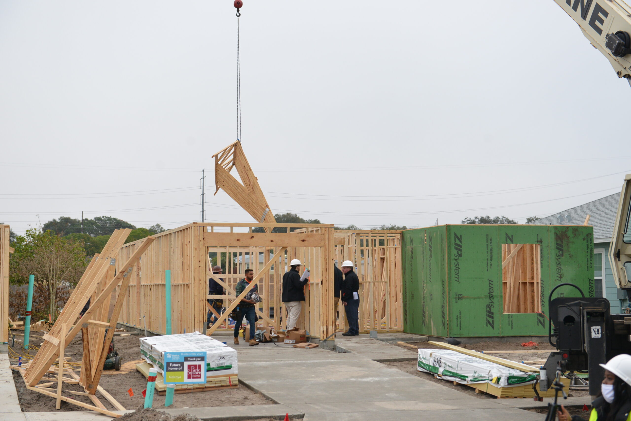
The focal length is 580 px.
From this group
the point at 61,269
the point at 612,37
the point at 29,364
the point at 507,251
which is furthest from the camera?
the point at 61,269

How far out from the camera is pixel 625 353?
21.8ft

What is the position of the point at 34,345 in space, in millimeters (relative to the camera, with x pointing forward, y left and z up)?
(14766, 7175, -3460)

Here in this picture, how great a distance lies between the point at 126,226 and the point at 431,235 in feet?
182

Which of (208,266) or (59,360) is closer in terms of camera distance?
(59,360)

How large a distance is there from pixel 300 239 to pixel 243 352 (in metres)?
2.74

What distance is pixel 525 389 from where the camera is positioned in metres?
7.84

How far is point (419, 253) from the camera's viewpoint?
1485 centimetres

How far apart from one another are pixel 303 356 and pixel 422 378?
308 cm

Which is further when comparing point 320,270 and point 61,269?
point 61,269

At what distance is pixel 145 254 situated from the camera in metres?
18.1

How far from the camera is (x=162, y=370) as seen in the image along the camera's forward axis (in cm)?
838

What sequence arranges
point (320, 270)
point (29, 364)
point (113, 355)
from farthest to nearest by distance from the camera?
point (320, 270), point (113, 355), point (29, 364)

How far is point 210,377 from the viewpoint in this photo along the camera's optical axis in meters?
8.33

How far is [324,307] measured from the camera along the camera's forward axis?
1295 cm

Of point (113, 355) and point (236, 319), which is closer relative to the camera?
point (113, 355)

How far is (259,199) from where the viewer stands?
675 inches

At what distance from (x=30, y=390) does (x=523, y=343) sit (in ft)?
34.2

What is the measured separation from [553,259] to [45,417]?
11586mm

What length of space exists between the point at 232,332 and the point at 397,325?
4556mm

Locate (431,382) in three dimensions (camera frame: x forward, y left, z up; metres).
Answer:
(8.84, -1.78, -2.63)

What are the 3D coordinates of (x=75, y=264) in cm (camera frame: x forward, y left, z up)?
(2227, 926, -207)

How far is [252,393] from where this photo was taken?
8.08m
